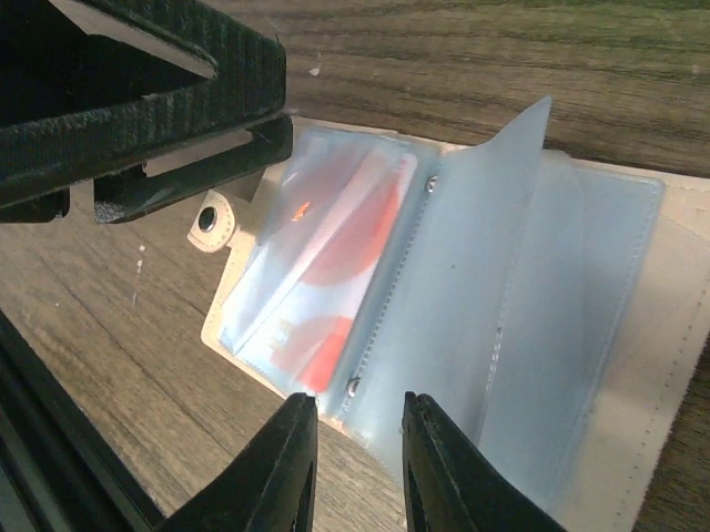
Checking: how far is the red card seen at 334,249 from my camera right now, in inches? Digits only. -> 6.1
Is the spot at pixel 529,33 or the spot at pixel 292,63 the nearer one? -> spot at pixel 529,33
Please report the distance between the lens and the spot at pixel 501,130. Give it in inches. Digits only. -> 5.5
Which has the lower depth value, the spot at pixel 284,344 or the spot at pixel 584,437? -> spot at pixel 584,437
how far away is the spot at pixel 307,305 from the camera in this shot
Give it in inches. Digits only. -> 6.1
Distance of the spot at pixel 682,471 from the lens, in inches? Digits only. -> 4.0
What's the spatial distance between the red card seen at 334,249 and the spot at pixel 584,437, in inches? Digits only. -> 3.7
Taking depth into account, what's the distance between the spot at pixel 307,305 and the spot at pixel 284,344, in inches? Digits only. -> 0.6
